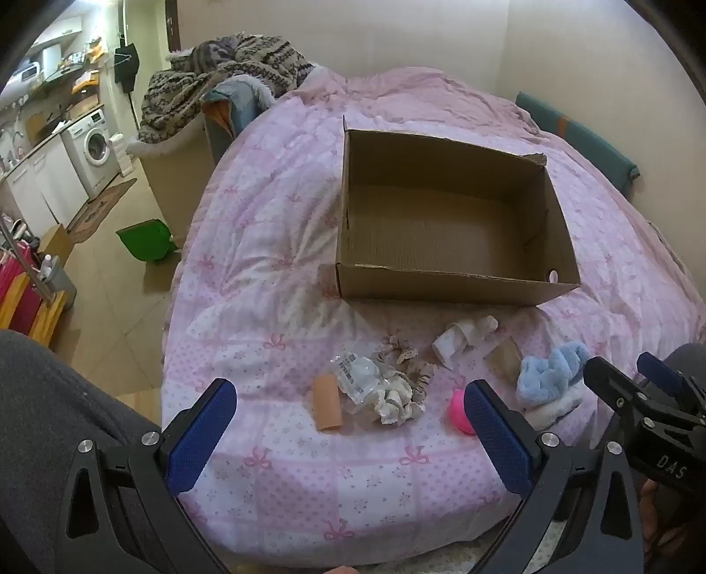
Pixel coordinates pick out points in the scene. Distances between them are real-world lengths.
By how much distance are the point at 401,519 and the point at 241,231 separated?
1.295 ft

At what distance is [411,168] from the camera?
1.082 feet

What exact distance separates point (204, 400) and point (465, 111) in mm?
1424

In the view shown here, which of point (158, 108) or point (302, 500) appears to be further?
point (158, 108)

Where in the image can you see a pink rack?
(28, 311)

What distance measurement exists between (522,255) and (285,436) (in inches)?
15.11

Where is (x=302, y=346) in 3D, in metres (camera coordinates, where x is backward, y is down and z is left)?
(-0.269, 0.047, 0.048)

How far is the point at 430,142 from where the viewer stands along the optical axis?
280mm

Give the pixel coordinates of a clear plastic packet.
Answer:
[359, 375]

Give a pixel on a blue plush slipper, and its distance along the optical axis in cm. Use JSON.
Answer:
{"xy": [550, 371], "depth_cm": 18.7}

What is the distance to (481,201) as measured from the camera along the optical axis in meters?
0.37

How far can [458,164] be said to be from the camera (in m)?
0.31

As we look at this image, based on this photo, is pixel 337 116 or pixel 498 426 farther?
pixel 337 116

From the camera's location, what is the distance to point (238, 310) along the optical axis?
28.9cm

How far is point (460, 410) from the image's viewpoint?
0.21 m

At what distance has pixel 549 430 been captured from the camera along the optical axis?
0.19m

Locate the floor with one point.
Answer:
(110,282)

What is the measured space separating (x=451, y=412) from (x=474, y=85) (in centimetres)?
201.5

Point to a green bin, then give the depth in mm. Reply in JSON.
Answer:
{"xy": [145, 241], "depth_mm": 873}

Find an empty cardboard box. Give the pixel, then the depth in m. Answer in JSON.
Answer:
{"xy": [455, 282], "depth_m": 0.245}

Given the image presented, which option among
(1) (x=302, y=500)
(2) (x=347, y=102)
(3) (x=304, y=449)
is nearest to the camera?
(1) (x=302, y=500)

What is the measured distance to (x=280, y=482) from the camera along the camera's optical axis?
0.582 ft

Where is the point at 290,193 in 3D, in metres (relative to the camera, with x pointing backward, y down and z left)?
(-0.421, -0.178, 0.099)
